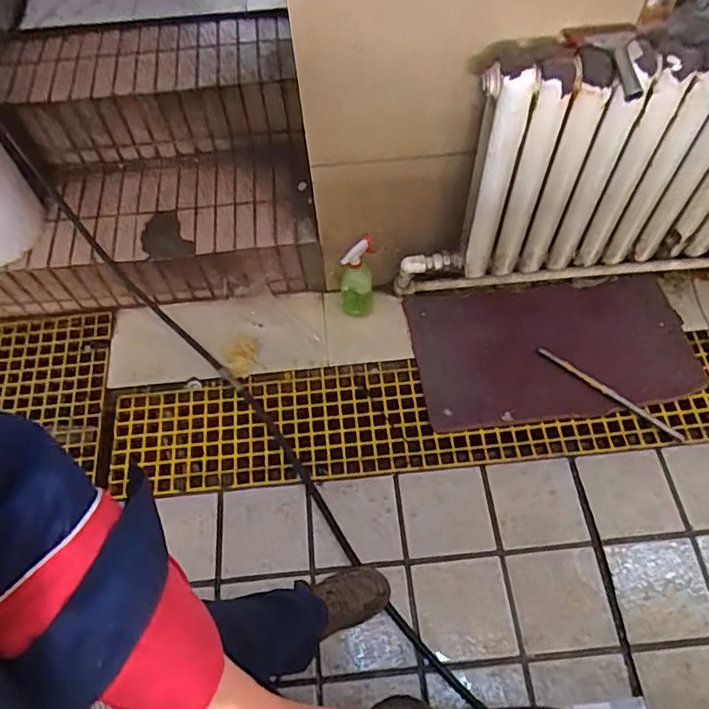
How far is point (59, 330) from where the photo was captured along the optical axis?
1778 millimetres

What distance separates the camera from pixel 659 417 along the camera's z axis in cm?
149.6

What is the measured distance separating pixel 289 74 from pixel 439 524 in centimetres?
123.4

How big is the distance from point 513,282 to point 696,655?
972mm

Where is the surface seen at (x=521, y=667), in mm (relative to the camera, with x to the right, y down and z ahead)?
(349, 652, 1234)

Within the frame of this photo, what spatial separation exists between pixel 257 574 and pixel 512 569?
582mm

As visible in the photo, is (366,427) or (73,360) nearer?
(366,427)

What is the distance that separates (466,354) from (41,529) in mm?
1330

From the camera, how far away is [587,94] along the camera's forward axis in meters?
1.053

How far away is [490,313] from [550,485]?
0.474m

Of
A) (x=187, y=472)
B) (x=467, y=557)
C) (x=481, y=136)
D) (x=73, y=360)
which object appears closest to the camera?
(x=481, y=136)

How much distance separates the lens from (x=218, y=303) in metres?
1.732

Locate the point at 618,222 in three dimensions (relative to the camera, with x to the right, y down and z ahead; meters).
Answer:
(0.612, -0.307, 1.372)

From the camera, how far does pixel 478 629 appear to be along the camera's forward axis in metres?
1.269

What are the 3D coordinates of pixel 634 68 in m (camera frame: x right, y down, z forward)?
(0.482, -0.491, 1.016)

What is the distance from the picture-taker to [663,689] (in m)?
1.211

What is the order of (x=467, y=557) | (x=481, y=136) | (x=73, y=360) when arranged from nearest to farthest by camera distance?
(x=481, y=136)
(x=467, y=557)
(x=73, y=360)

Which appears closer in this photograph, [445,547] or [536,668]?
[536,668]

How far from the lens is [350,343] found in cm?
163.9

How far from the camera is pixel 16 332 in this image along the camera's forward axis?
1805 millimetres

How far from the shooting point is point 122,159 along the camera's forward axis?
1830 mm

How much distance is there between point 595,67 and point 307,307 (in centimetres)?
94.0

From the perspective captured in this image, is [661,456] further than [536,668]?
Yes
